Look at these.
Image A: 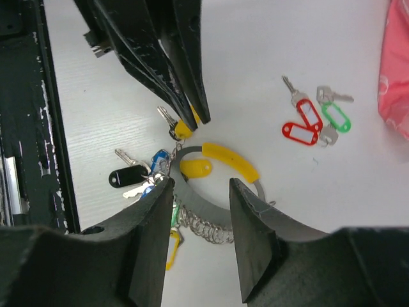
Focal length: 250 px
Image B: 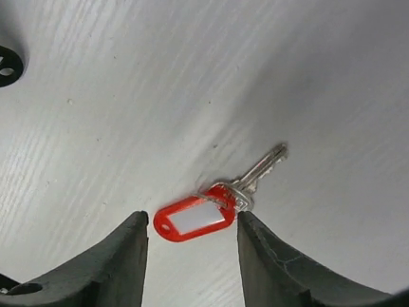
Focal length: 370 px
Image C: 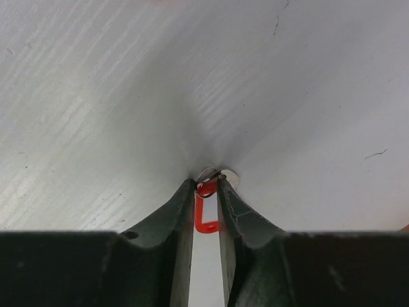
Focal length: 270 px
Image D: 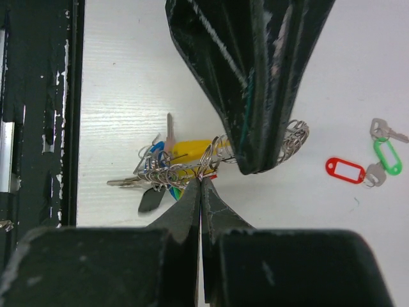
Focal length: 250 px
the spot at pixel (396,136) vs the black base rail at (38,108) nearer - The black base rail at (38,108)
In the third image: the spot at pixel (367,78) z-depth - 14 cm
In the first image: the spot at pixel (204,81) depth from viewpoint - 33 cm
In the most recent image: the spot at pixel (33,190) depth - 24 cm
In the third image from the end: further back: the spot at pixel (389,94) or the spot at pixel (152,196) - The spot at pixel (152,196)
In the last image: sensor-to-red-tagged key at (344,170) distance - 28 cm
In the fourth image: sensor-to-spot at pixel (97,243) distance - 3 cm
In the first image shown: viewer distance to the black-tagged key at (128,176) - 30 cm
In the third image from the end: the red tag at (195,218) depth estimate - 20 cm
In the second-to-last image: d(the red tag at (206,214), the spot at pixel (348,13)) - 13 cm
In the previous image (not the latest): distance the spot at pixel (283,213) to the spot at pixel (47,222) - 15 cm
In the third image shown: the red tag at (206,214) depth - 17 cm
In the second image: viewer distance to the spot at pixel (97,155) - 18 cm
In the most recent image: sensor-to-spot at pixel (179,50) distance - 12 cm
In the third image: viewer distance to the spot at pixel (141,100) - 11 cm
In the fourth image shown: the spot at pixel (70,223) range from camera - 24 cm
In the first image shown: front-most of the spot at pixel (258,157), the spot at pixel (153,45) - The spot at pixel (153,45)
